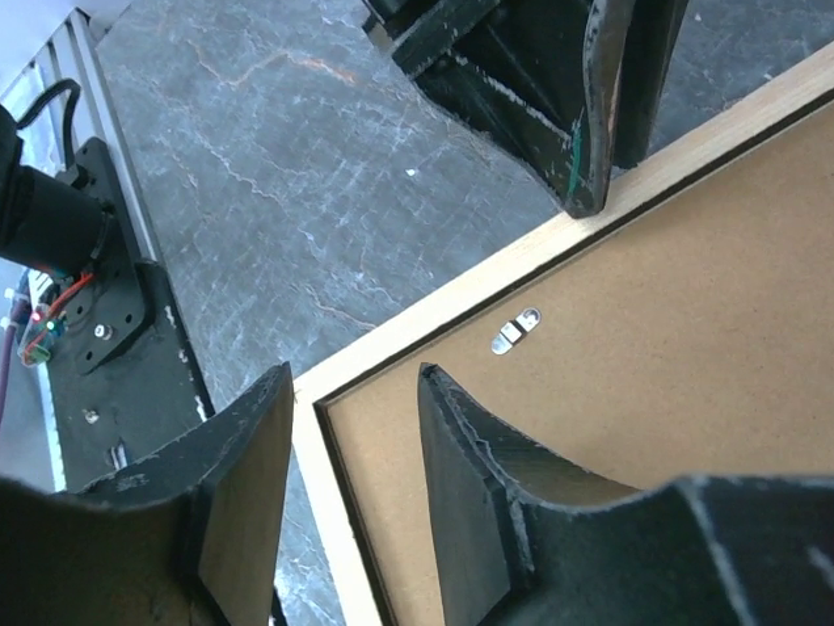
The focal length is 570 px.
Lateral offset direction of the thin brown board at <716, 357> relative to the TCP: left or right? -> right
Please report the distance between the lens and the thin brown board at <716, 357>. Answer in inches. -> 7.2 in
